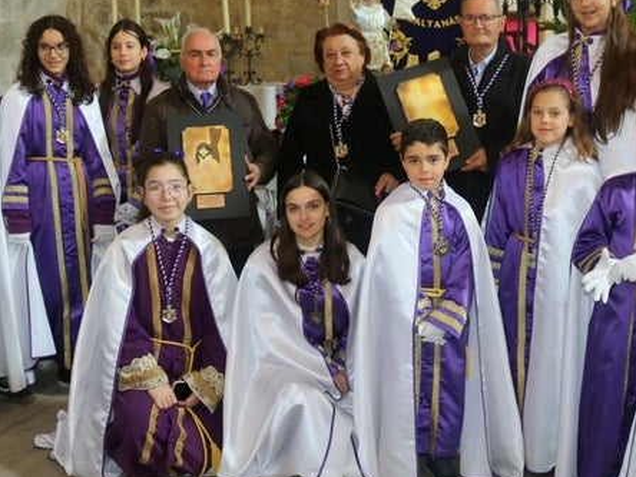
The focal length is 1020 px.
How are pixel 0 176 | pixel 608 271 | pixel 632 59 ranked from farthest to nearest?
pixel 0 176, pixel 632 59, pixel 608 271

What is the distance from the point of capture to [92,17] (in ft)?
31.5

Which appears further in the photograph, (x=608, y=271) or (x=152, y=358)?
(x=152, y=358)

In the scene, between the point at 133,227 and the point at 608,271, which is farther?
the point at 133,227

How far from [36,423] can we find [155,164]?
1.36 meters

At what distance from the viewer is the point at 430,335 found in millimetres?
3551

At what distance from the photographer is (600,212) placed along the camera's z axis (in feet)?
10.9

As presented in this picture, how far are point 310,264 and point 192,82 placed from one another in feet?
3.51

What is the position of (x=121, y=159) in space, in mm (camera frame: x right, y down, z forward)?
(-934, -375, 4851)

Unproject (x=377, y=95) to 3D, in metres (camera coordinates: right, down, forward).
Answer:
(0.25, -0.61, 4.30)

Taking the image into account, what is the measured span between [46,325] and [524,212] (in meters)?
2.28

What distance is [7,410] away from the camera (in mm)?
4653

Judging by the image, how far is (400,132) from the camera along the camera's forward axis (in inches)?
158

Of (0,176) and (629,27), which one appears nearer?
(629,27)

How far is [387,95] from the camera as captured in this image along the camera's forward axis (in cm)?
399

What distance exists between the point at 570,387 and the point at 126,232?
1771 millimetres

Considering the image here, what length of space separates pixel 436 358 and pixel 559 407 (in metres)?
0.48

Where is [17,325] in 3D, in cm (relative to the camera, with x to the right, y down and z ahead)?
(-135, 39, 465)

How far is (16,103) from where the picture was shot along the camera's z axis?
4540 millimetres

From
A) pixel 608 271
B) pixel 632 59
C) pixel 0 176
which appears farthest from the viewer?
pixel 0 176

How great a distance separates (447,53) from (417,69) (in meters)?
2.35

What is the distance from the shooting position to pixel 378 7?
207 inches

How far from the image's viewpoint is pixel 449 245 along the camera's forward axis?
3639 mm
